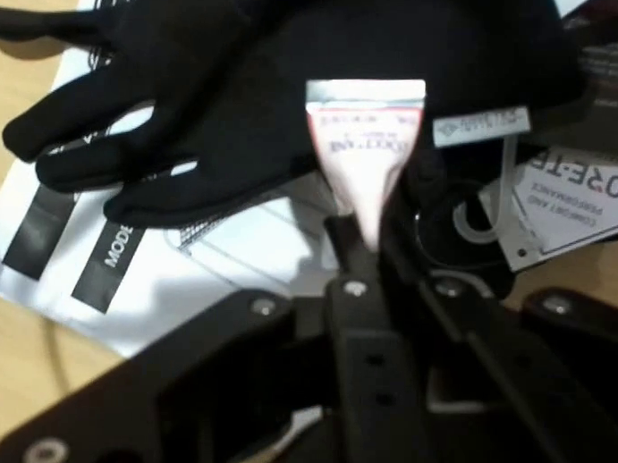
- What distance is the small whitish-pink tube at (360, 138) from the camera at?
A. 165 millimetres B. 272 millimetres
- A. 165 millimetres
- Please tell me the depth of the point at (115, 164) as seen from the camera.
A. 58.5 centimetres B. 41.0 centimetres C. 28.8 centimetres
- C. 28.8 centimetres
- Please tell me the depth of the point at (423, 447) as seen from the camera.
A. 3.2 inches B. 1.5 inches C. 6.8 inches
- A. 3.2 inches
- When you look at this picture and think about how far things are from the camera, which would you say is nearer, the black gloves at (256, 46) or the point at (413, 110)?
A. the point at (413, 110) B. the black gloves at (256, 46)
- A. the point at (413, 110)
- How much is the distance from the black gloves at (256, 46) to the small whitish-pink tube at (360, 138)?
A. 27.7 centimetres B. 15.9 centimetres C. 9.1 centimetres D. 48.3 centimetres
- C. 9.1 centimetres
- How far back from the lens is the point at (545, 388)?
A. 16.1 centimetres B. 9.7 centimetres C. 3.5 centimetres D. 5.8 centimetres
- B. 9.7 centimetres
